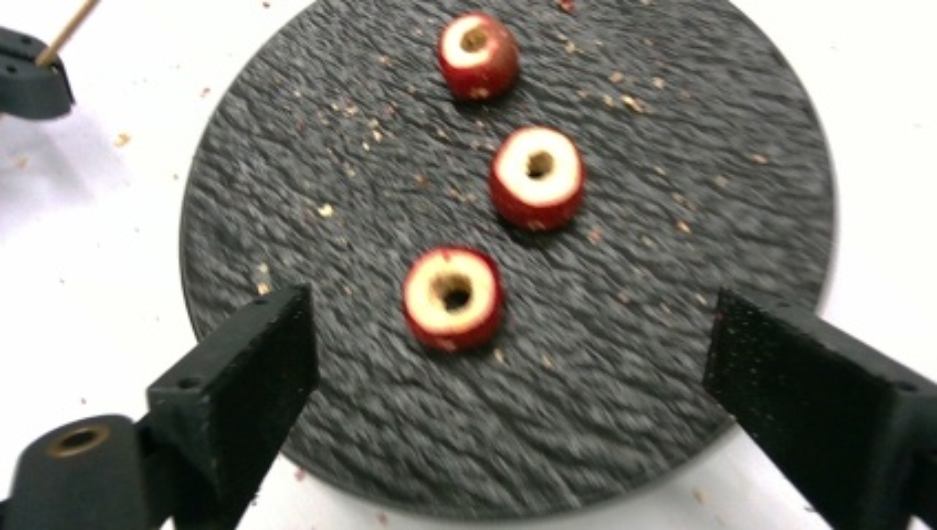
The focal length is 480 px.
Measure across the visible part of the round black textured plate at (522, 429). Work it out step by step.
Physical span ≈ 19.8 cm
Edges: (182, 259), (827, 259)
Span in the image = 827 - 182 = 645 px
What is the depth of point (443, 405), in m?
0.140
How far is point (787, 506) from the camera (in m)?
0.133
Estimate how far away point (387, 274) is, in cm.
16.3
